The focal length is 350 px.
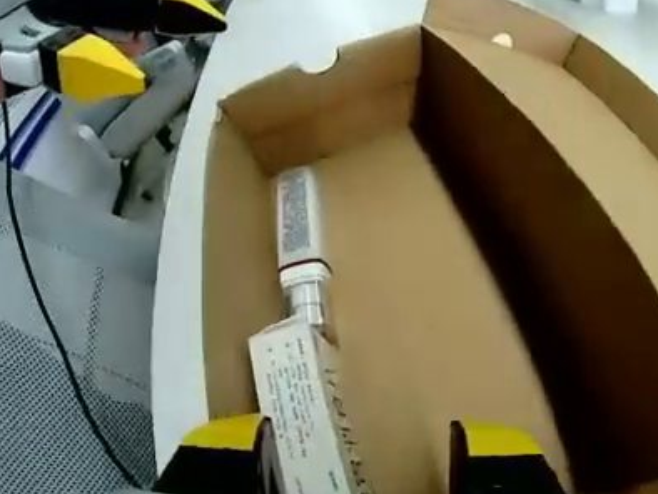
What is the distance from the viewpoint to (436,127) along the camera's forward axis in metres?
0.247

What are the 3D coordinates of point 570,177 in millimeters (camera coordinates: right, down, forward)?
(94, -28, 113)

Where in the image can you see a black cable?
[59,344]

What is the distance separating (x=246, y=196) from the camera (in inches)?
8.59

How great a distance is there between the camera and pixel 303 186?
231mm

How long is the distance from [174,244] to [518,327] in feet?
0.900

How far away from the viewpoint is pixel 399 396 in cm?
16.9

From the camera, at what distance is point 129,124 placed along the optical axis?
1.348 m

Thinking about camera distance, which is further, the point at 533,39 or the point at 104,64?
the point at 533,39

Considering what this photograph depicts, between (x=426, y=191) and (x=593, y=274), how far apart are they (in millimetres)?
136

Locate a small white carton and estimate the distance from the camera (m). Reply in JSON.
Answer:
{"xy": [319, 469], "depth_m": 0.107}

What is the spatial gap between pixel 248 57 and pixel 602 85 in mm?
467

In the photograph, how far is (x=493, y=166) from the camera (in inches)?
7.03

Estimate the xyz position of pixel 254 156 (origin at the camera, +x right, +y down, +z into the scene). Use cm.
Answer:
(-5.7, -6.9, 26.0)

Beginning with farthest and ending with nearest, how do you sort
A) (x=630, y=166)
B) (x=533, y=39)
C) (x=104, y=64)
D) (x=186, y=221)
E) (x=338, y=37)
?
(x=338, y=37) → (x=186, y=221) → (x=533, y=39) → (x=630, y=166) → (x=104, y=64)

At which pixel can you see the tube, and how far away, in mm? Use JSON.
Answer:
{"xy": [296, 227], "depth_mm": 212}

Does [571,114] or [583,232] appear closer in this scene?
[583,232]

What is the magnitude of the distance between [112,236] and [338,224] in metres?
0.209

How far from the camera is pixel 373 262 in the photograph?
0.216 meters

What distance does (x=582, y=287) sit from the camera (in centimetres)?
12.1
